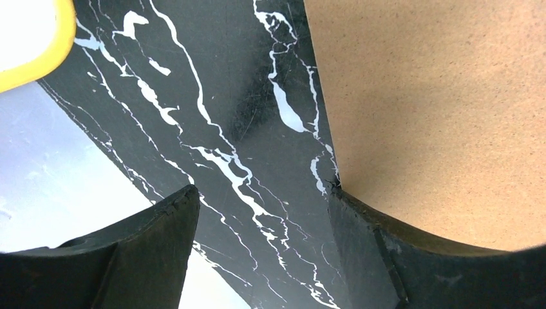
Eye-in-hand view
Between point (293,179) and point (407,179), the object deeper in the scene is point (293,179).
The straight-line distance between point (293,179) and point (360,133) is 5 centimeters.
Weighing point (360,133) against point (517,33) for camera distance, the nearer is point (517,33).
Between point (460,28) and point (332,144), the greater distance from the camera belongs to point (332,144).
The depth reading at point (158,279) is 9 centimeters.
